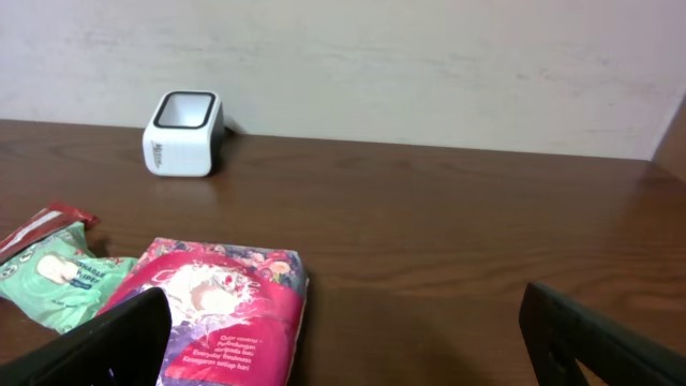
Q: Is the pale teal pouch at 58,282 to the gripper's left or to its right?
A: left
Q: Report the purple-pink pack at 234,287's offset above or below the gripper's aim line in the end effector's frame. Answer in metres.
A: down by 0.082
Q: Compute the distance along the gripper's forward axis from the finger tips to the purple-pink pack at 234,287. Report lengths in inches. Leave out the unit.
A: 4.3
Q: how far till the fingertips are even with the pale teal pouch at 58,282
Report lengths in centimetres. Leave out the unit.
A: 13.3
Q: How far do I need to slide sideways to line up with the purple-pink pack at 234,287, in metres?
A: left by 0.070
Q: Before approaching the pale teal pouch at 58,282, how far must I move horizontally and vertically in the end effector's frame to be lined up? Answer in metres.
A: left by 0.212, then down by 0.098
